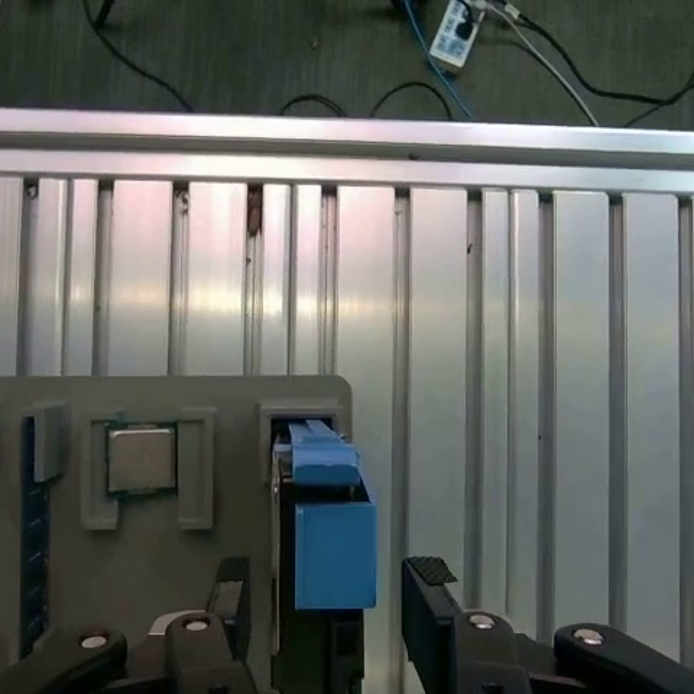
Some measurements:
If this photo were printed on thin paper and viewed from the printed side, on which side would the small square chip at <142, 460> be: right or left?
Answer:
left
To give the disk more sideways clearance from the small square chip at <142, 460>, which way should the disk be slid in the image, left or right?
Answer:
right
